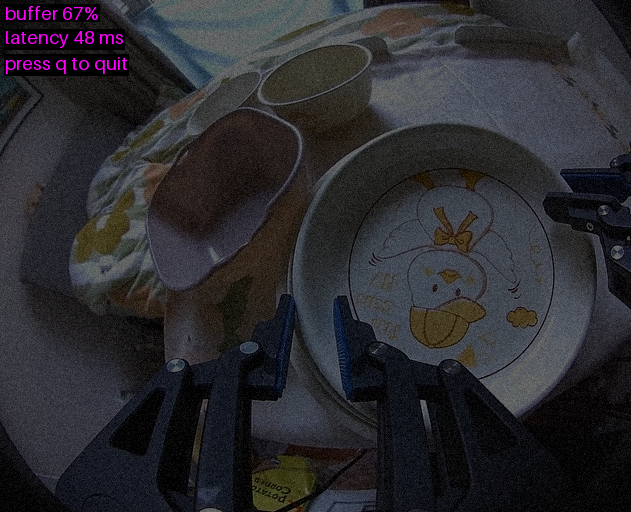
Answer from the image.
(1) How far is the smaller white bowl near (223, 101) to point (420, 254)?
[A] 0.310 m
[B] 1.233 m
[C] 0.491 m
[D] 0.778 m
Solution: A
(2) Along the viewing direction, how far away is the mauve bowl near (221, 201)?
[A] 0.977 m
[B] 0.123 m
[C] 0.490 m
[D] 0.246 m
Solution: D
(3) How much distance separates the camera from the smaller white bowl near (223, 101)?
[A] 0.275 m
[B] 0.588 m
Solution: A
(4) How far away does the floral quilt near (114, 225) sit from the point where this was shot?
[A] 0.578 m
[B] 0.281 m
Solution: A
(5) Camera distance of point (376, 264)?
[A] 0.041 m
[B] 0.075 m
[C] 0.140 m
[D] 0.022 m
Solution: C
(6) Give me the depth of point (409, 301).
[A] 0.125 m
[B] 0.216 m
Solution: A
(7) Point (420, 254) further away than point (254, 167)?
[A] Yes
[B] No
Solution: B
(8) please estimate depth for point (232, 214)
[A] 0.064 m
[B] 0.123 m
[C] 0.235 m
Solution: C
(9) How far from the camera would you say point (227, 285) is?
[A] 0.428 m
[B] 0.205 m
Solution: B
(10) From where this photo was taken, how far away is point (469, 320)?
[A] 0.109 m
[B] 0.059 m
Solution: A
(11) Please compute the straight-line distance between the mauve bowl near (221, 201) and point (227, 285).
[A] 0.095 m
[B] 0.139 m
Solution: A
